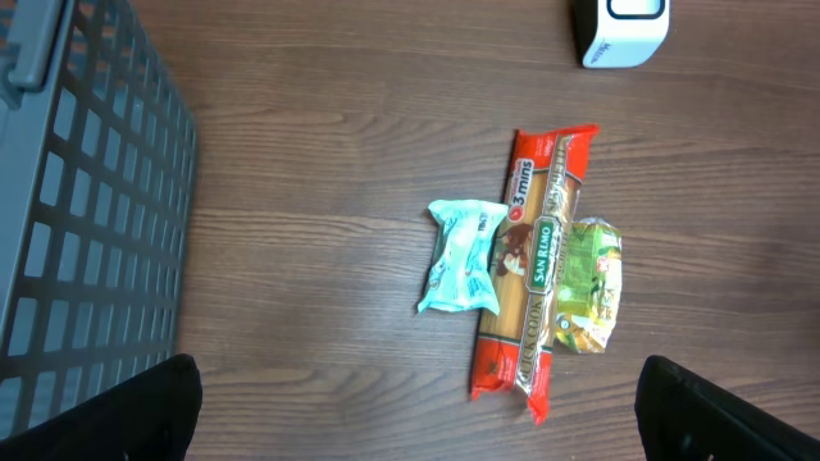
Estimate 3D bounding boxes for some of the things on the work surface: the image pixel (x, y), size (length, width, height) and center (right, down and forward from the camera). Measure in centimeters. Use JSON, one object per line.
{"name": "red pasta package", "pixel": [514, 346], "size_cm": [30.0, 7.4, 5.6], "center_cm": [12.5, 2.9, 43.7]}
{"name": "green yellow packet", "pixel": [590, 290], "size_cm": [13.2, 6.1, 5.3], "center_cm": [18.3, 5.9, 43.6]}

